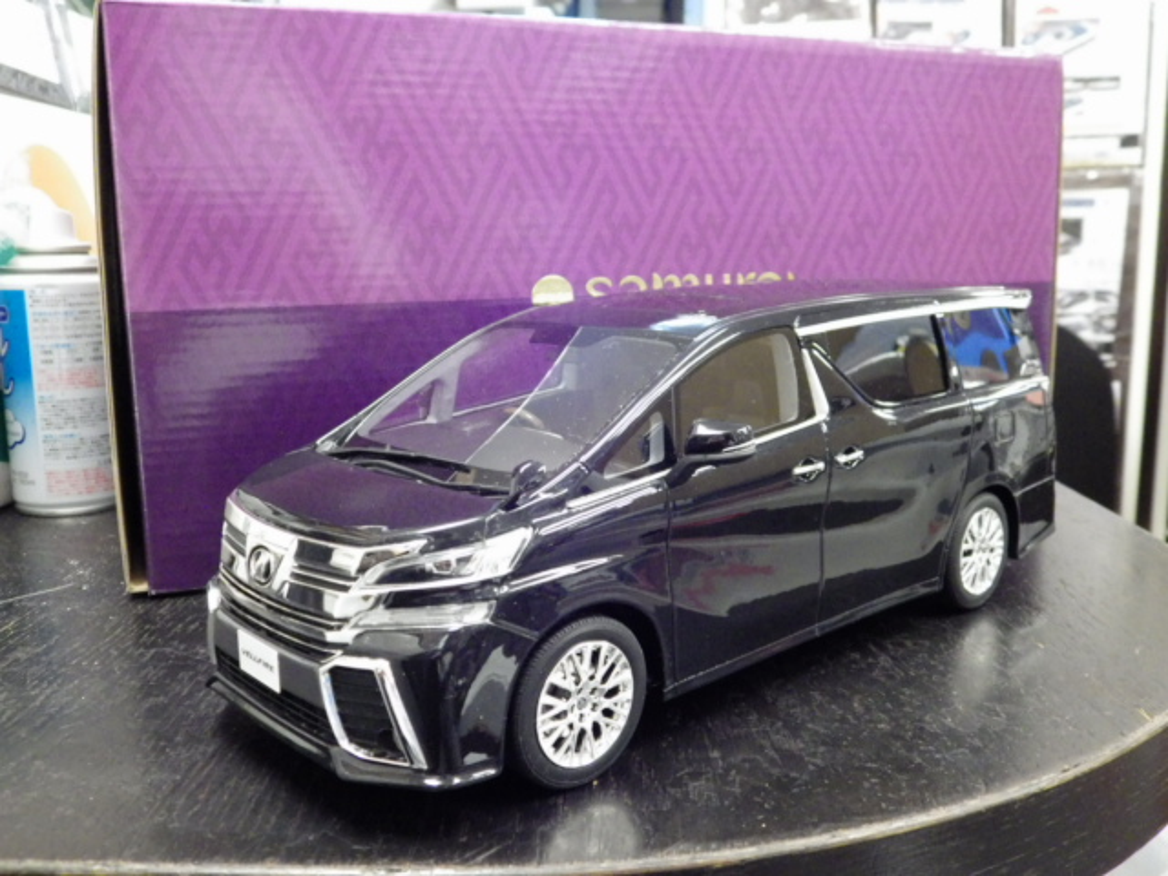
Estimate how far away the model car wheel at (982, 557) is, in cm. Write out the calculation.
Opposite edges: (991, 505), (973, 596)
Physical span ≈ 2.9 cm
Apparent span = √((991 - 973)² + (596 - 505)²) = 93 px
Focal length ≈ 1150 px
Depth = focal length × physical span / apparent span = 1150 × 2.9 / 93 = 35.9 cm
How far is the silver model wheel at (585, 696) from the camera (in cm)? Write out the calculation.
Opposite edges: (586, 640), (586, 767)
Physical span ≈ 2.7 cm
Apparent span = 767 - 640 = 127 px
Depth = focal length × physical span / apparent span = 1150 × 2.7 / 127 = 24.4 cm
